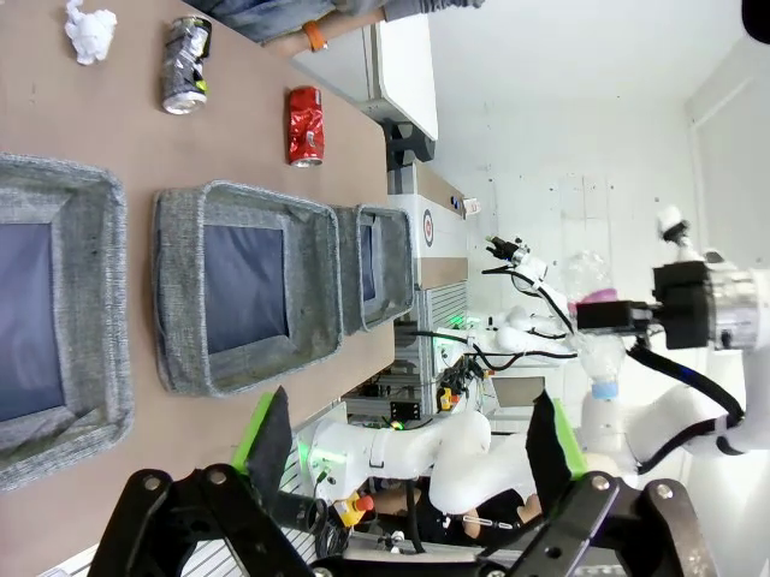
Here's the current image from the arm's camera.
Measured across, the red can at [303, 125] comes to 6.0 cm.
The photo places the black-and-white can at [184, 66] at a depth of 39.5 cm.
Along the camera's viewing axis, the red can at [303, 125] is 64.5 cm out.
